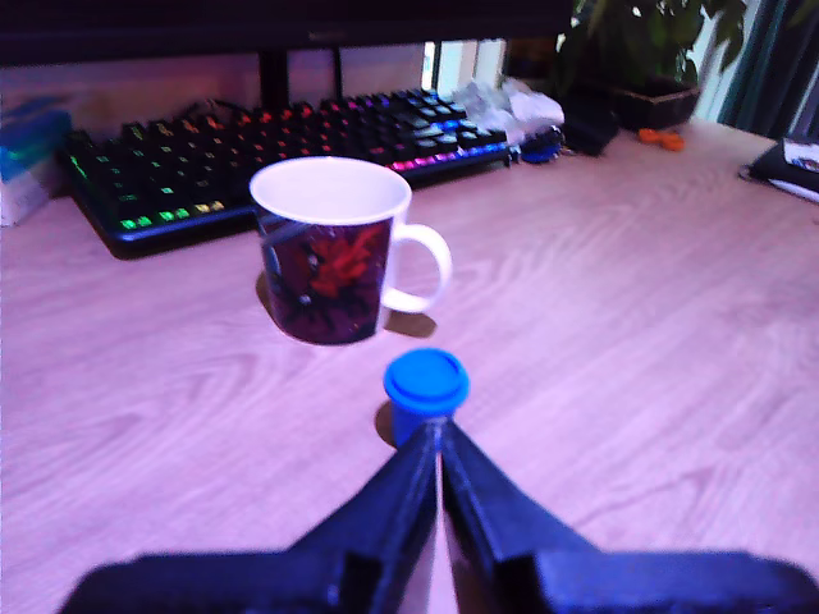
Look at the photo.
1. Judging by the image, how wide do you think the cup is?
3.7 inches.
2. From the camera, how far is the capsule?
9.5 inches.
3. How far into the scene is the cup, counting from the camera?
11.1 inches.
